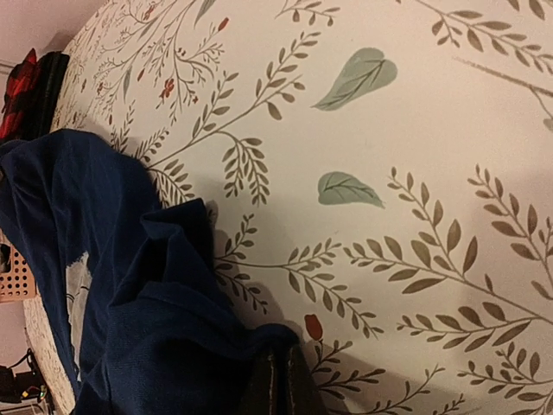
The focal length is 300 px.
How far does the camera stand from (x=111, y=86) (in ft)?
0.708

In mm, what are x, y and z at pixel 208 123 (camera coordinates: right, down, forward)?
(-33, -39, 133)

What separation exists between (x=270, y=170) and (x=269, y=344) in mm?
64

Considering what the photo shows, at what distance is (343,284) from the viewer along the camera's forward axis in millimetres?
91

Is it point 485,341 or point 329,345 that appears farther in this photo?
point 329,345

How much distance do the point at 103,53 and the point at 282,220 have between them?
29.0cm

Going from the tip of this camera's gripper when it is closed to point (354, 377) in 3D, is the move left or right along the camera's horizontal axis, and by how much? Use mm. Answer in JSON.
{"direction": "right", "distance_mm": 25}

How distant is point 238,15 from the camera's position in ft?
0.422

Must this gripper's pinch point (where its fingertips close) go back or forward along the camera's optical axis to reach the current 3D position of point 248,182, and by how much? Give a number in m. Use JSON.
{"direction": "forward", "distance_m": 0.023}

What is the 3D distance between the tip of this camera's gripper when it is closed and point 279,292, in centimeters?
2.4

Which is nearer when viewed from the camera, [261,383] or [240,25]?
[261,383]

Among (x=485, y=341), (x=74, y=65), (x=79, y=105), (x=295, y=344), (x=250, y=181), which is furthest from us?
(x=74, y=65)

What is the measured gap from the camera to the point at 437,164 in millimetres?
77

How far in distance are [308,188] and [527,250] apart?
73 mm

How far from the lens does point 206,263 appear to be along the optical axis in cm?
12.3

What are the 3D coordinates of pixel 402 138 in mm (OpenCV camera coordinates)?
(38, -21, 83)

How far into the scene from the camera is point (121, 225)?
0.469 feet

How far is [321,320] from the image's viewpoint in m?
0.095

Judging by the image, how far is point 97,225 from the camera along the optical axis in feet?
0.618

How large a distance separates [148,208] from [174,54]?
0.315 feet

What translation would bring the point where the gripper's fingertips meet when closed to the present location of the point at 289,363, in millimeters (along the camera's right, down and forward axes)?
(2, -6, -15)

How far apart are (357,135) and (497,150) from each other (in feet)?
0.147

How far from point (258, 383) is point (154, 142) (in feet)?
0.465

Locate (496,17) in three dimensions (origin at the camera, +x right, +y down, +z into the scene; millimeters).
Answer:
(71, -61, 64)

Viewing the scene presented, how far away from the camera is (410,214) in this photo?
3.18 inches

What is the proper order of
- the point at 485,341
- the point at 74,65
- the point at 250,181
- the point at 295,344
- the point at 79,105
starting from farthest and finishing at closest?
the point at 74,65, the point at 79,105, the point at 250,181, the point at 295,344, the point at 485,341
